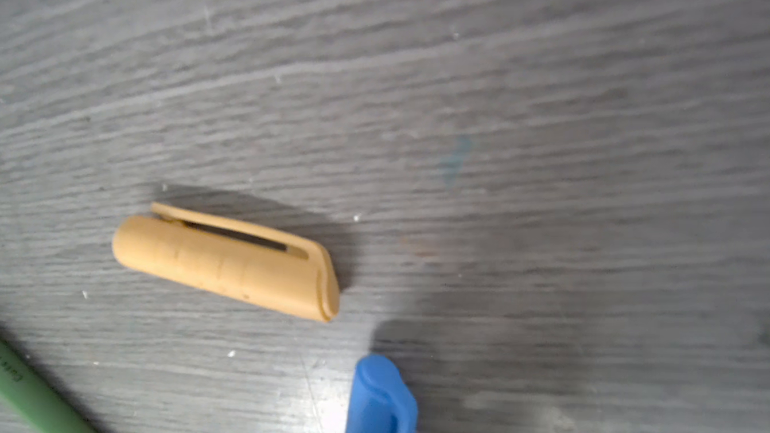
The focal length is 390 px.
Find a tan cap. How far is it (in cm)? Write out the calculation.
Location: (221, 264)
Opposite edges: (120, 226), (339, 288)
Size in pixels = sqrt((339 - 120)^2 + (288 - 226)^2) = 228 px
True size: about 5.7 cm
Distance from the camera = focal length * true size / size in pixels = 390 * 5.7 / 228 = 9.8 cm
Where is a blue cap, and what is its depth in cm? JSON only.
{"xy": [381, 430], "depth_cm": 8.8}
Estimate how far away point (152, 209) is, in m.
0.100
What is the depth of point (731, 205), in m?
0.069
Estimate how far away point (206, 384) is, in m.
0.118
